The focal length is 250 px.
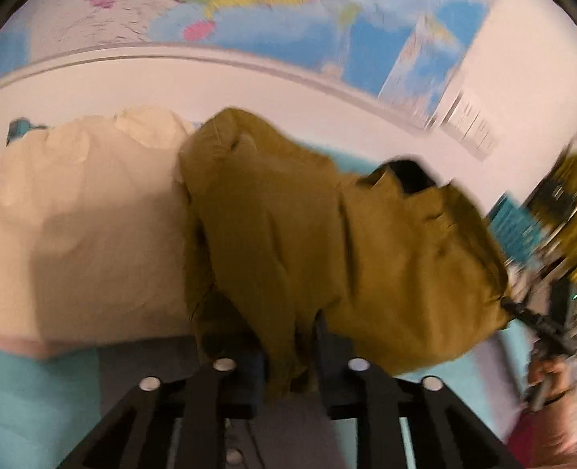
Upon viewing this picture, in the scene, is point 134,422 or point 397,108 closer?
point 134,422

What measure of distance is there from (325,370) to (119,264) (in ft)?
0.38

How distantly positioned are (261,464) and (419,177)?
17.93 inches

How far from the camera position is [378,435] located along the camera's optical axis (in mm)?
41

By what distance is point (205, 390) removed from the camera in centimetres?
5.8

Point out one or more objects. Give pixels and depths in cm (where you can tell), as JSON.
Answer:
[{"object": "wall", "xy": [209, 89], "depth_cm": 26.3}, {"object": "turquoise bed", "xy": [17, 402]}, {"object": "cream cloth", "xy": [81, 230], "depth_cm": 10.2}]

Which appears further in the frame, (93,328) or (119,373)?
(119,373)

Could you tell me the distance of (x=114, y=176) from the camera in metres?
0.13

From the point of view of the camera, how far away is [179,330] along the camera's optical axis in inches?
5.14

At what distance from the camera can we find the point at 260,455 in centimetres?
11.2

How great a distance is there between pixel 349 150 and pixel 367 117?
67mm

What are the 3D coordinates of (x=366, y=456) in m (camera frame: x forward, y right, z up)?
(0.037, 0.018, -0.050)

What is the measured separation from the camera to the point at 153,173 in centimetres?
16.0

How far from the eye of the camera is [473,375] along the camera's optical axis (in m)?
0.22

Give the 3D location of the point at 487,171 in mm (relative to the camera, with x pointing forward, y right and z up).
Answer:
(521, 565, 197)

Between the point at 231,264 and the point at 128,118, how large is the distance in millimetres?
226

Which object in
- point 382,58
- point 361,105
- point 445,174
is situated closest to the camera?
point 382,58

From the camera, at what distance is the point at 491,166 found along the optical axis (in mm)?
507
